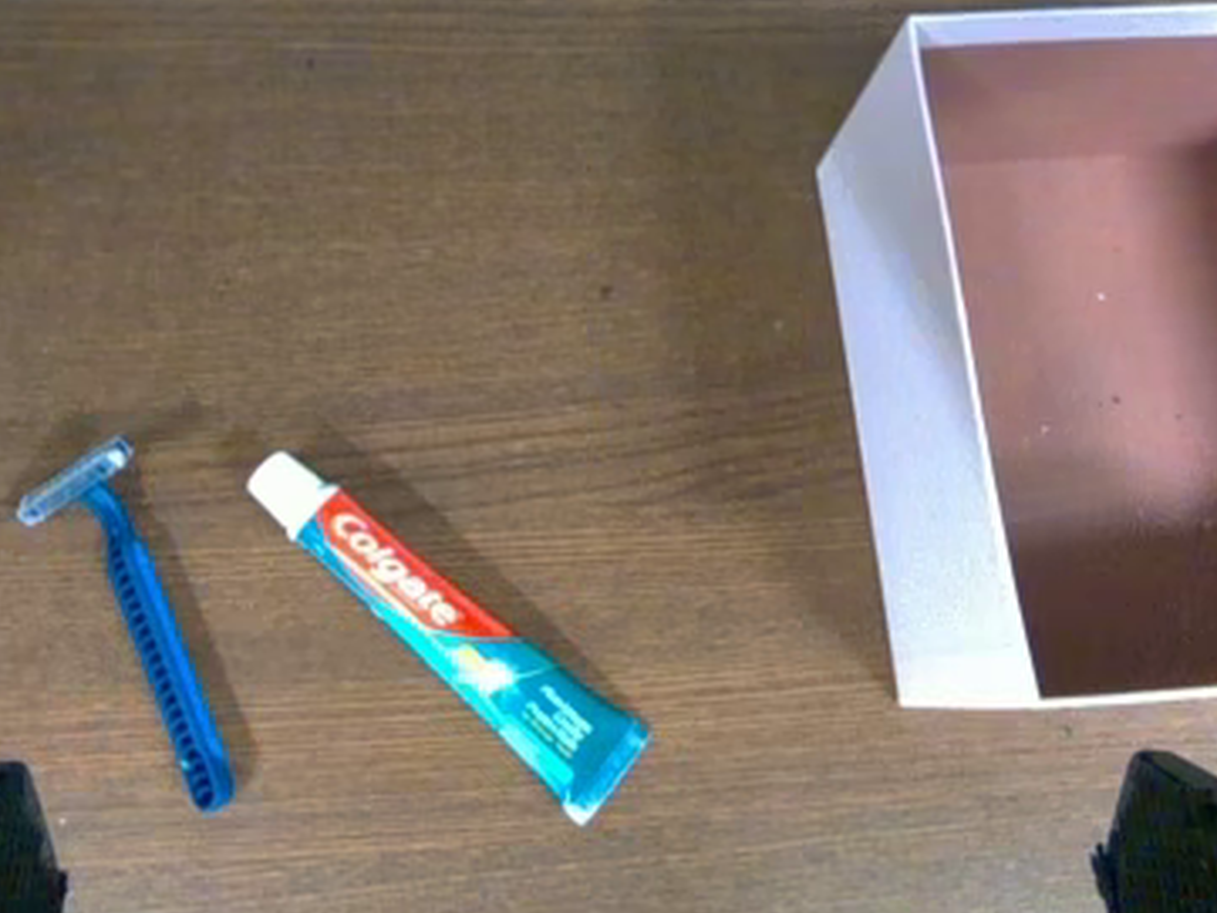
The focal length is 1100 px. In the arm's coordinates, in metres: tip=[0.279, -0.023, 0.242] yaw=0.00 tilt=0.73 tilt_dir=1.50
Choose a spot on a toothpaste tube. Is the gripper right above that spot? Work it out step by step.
Toothpaste tube: at (574, 736)
Spot straight below the gripper: (535, 757)
Gap right in the image: about 0.012 m
Gap up in the image: about 0.007 m
Image right, in the arm's axes = (cos(yaw), sin(yaw)) = (cos(0.00), sin(0.00)) = (1.000, 0.000)
Image up, in the arm's axes = (-sin(yaw), cos(yaw)) = (0.000, 1.000)
Move = gap right * image right + gap up * image up = 0.012 * (1.000, 0.000) + 0.007 * (0.000, 1.000) = (0.012, 0.007) m
Goal = tip + move = (0.279, -0.023) + (0.012, 0.007) = (0.291, -0.016) m
Distance to move = sqrt(0.012^2 + 0.007^2) = 0.014 m
Lined up (within 0.02 m)? 0.014 < 0.02, so yes
